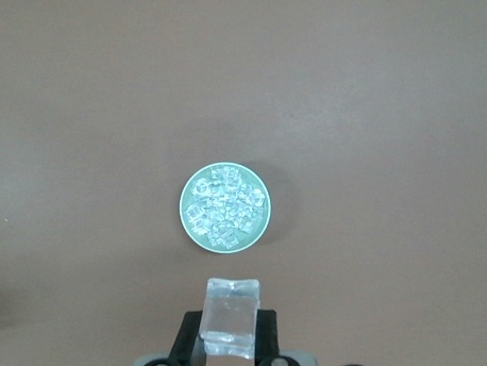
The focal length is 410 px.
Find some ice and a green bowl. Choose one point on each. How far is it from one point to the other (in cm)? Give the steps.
Ice: pixel (231, 299), depth ≈ 15.8 cm
Green bowl: pixel (250, 182), depth ≈ 62.2 cm
Difference across the image ≈ 4.6 cm
Depth difference = 62.2 − 15.8 = 46.4 cm
Total distance = √(difference across the image² + depth difference²) = √(4.6² + 46.4²) = 46.6 cm
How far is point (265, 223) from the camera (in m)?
0.606
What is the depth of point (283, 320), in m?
0.663
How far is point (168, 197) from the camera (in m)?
0.660
